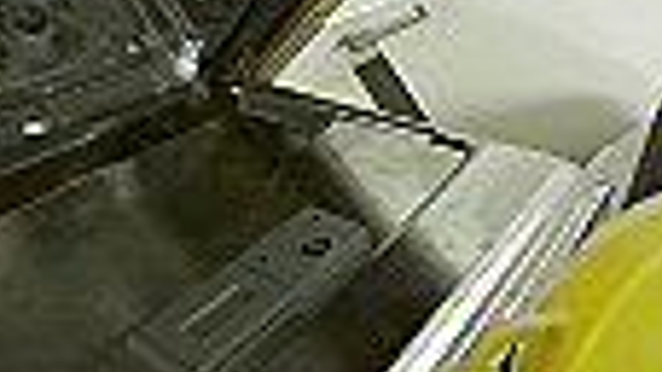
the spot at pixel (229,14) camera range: 83 centimeters
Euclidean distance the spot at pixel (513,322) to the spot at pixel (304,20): 69 centimeters
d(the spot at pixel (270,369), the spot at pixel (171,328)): 8 centimeters
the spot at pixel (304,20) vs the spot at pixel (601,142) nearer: The spot at pixel (304,20)
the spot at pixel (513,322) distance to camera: 13 centimeters
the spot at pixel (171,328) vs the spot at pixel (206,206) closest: The spot at pixel (171,328)
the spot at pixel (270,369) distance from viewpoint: 36 centimeters
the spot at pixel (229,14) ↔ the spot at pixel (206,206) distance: 37 centimeters
